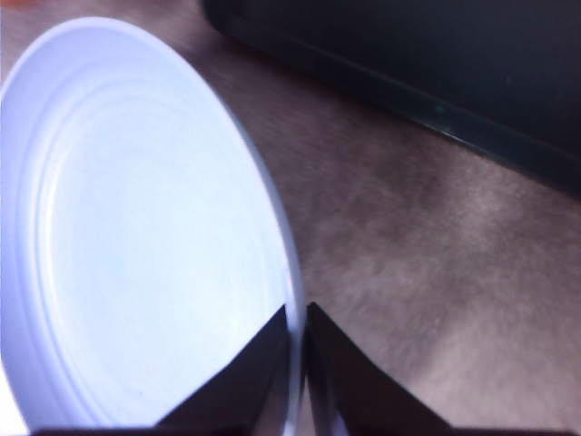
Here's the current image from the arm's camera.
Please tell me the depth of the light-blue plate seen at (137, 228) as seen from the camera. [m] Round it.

0.17

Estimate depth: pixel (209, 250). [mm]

145

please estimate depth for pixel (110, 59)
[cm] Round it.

16

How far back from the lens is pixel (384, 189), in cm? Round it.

16

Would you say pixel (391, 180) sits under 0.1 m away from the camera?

no

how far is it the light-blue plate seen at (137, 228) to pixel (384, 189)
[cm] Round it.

10

